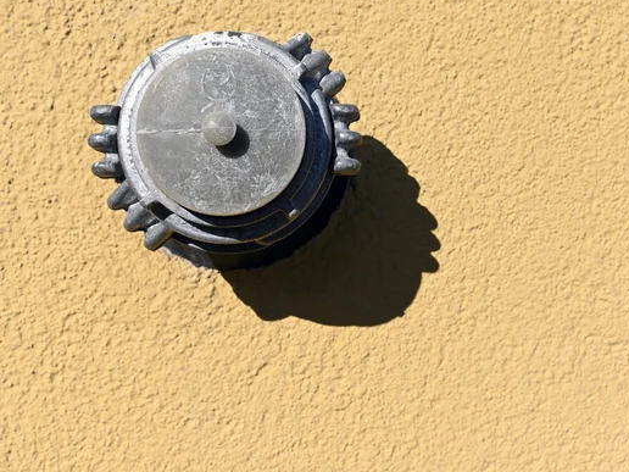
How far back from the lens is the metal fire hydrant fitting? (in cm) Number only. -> 47
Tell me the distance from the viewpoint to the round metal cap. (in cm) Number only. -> 46
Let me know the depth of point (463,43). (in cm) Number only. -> 61
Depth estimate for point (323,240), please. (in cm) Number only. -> 60
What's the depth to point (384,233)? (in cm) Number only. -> 60
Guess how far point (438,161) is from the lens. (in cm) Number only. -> 61
